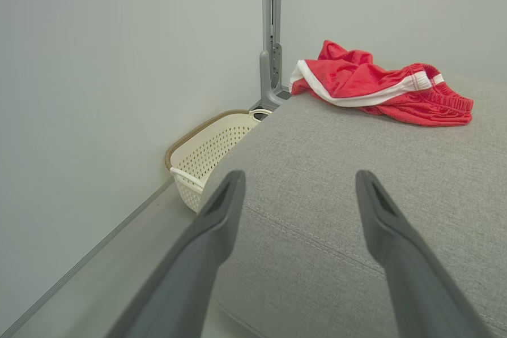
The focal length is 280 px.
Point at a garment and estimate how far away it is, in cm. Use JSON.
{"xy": [406, 94], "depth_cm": 36.2}
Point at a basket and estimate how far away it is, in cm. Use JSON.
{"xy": [194, 154], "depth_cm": 69.8}
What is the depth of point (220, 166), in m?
0.350
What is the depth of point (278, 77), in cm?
109.3
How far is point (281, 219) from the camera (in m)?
0.279
